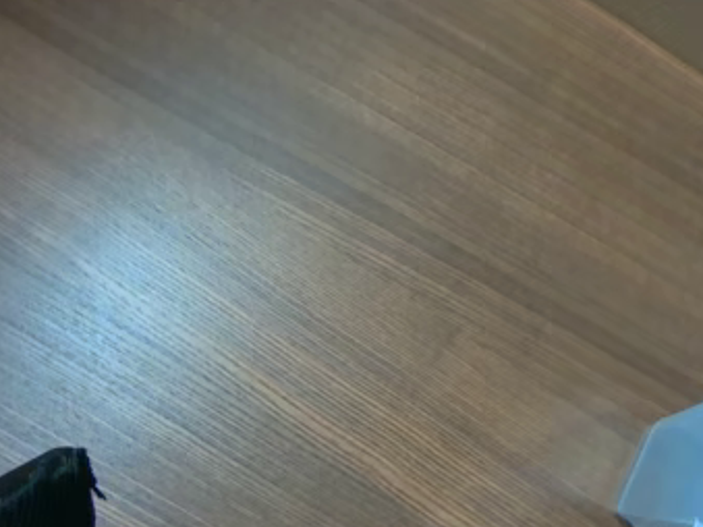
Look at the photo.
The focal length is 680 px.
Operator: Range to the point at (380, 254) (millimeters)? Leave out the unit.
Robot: 406
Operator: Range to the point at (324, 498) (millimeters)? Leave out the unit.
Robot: 358
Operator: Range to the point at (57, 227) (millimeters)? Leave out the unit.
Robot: 392
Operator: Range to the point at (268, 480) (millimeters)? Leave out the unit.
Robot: 358
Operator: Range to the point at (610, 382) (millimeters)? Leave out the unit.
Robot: 393
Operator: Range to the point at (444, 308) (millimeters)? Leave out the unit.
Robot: 398
